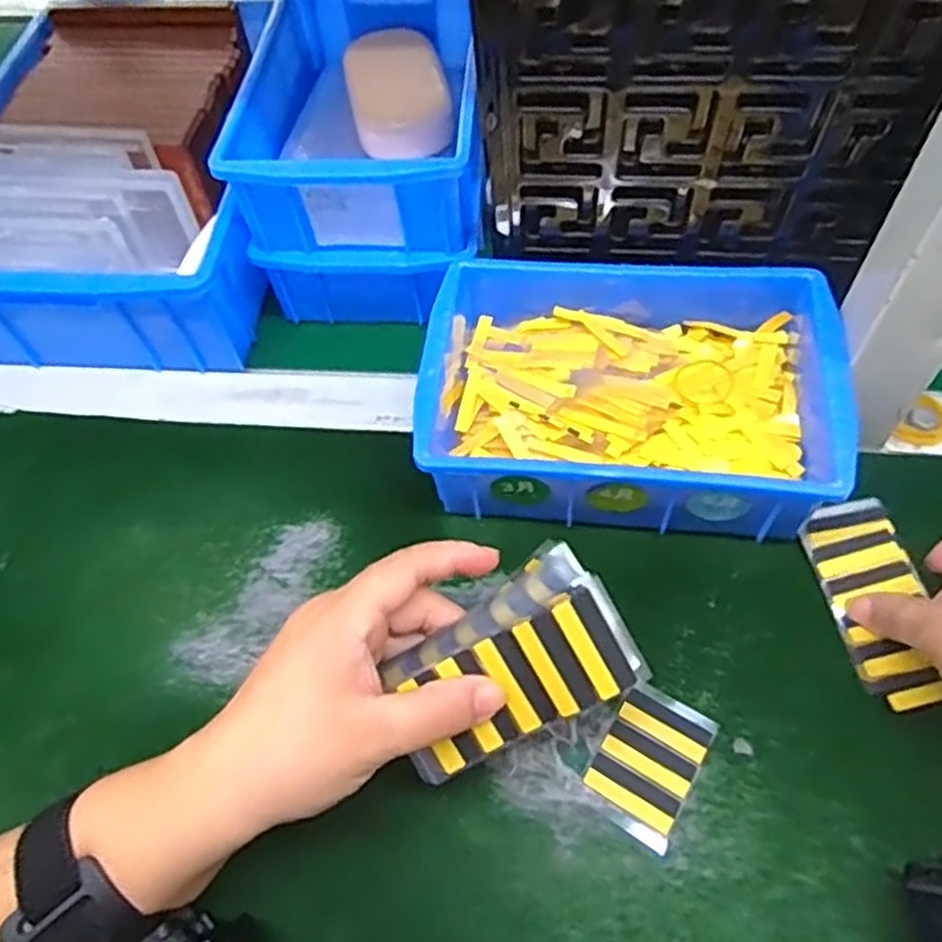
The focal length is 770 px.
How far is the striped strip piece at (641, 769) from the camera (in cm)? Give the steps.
Edge pixels: (682, 703), (618, 824)
Real span ~ 6.0 cm
Apparent span = sqrt((682 - 618)**2 + (824 - 703)**2) = 137 px
Depth = focal length * real span / apparent span = 770 * 6.0 / 137 = 33.7 cm
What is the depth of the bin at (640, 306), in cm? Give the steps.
Edge pixels: (414, 394), (857, 406)
Real span ~ 23.4 cm
Apparent span = sqrt((857 - 414)**2 + (406 - 394)**2) = 443 px
Depth = focal length * real span / apparent span = 770 * 23.4 / 443 = 40.7 cm
